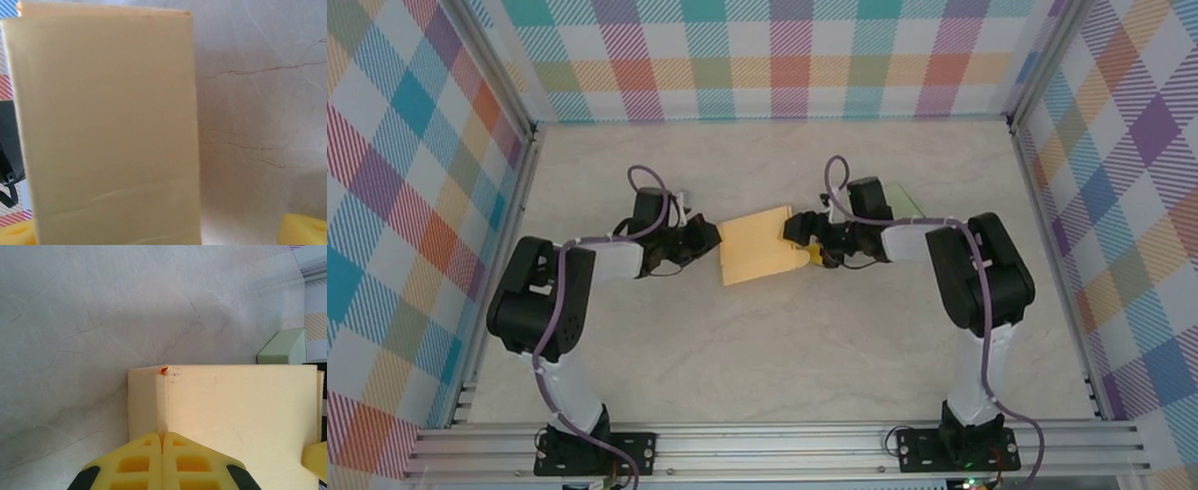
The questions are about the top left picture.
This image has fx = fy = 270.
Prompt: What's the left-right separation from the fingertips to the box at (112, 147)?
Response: left: 13 millimeters

